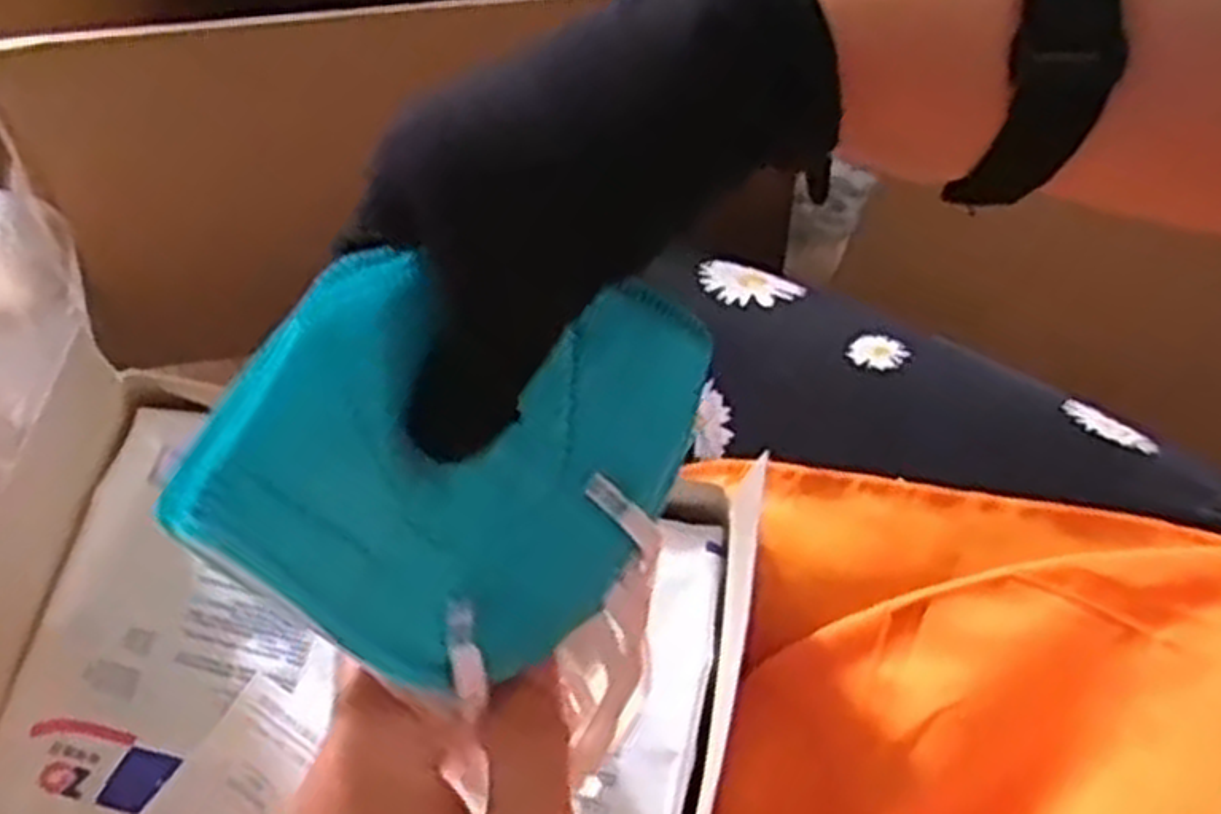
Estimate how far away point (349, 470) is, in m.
0.286
